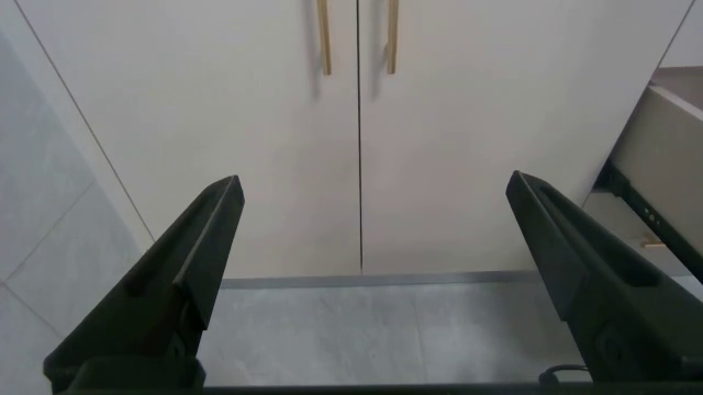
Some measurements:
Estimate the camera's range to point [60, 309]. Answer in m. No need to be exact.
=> About 0.53m.
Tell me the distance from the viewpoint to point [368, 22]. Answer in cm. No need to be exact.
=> Depth: 42cm.
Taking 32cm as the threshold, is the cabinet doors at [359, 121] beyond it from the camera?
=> yes
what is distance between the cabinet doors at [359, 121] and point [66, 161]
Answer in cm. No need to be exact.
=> The distance is about 44cm.
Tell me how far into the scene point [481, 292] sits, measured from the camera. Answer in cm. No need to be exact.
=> Somewhere near 84cm.
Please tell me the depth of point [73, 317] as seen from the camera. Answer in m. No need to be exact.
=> 0.55m from the camera.
